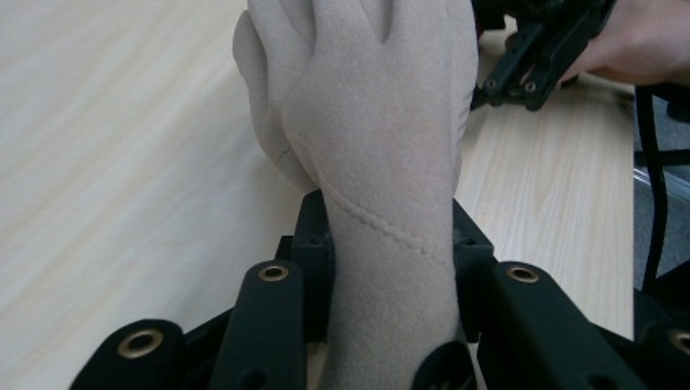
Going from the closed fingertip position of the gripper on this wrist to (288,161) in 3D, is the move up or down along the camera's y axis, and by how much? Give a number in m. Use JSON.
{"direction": "up", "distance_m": 0.020}

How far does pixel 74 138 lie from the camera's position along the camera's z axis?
7.88 inches

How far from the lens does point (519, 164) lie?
252 mm

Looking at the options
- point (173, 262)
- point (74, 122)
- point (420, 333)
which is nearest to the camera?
point (420, 333)

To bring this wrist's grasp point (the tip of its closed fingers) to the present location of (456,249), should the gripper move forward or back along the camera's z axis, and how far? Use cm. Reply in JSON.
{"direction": "back", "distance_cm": 3.2}

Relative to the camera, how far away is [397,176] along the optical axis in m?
0.08

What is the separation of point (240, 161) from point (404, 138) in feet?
0.50

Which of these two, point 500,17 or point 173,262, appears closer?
point 173,262

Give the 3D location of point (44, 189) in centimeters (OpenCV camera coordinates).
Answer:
(-15.8, -0.3, 18.4)

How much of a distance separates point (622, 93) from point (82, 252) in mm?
423

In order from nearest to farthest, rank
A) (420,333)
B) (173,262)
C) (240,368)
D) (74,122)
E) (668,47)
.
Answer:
(240,368) < (420,333) < (173,262) < (74,122) < (668,47)

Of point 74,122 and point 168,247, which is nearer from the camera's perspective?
point 168,247

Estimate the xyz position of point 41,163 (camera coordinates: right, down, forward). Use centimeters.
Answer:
(-16.5, -1.7, 19.0)

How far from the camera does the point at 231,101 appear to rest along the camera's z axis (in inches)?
9.18

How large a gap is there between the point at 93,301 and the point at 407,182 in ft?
0.54

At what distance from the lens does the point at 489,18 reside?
25.9 cm

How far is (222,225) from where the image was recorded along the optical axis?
192 mm

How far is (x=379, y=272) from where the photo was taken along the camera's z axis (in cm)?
7.7

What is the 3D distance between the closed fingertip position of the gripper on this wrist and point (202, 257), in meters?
0.11

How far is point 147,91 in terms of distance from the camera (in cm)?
22.5

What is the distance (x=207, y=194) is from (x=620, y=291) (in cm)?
25.6

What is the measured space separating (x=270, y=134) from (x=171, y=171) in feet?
0.37

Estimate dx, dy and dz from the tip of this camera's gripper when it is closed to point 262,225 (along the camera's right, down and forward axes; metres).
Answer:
(-0.055, 0.009, 0.083)

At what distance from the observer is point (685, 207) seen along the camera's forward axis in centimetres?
123.5

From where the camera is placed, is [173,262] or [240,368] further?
[173,262]

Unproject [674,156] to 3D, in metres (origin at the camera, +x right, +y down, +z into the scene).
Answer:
(1.097, -0.129, 1.168)

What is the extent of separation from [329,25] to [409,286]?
0.07 meters
